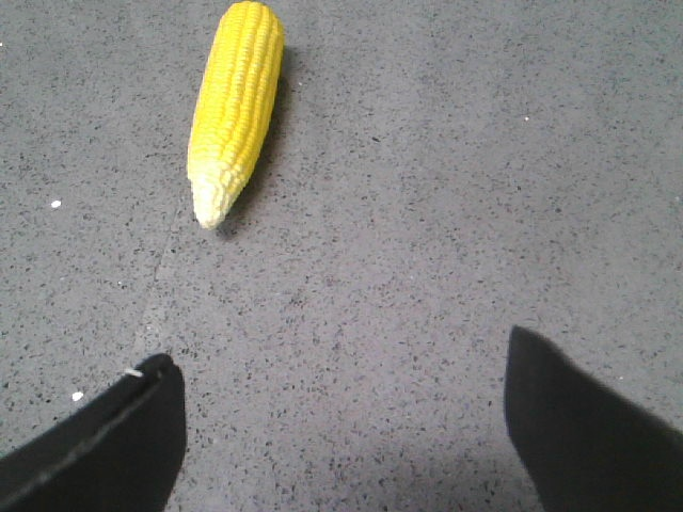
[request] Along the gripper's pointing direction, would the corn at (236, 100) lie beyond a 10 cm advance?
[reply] yep
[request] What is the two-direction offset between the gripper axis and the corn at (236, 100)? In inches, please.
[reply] 2.6 in left; 1.6 in up
